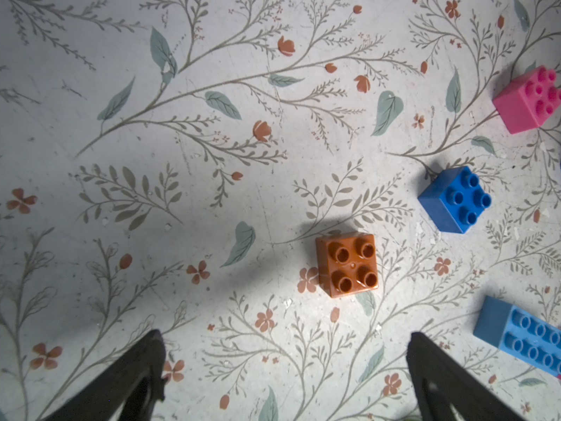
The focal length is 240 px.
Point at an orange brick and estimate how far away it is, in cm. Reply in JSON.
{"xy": [345, 252], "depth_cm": 13.5}
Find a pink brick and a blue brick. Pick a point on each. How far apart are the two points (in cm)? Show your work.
Pink brick: pixel (529, 98), depth ≈ 17.1 cm
Blue brick: pixel (506, 326), depth ≈ 16.9 cm
Difference in the image plane ≈ 15.6 cm
Depth difference = 17.1 - 16.9 = 0.2 cm
Straight-line distance = sqrt(difference in the image plane^2 + depth difference^2) = sqrt(15.6^2 + 0.2^2) = 15.6 cm
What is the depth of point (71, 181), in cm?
12.4
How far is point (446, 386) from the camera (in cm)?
7.2
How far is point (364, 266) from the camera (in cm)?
14.0
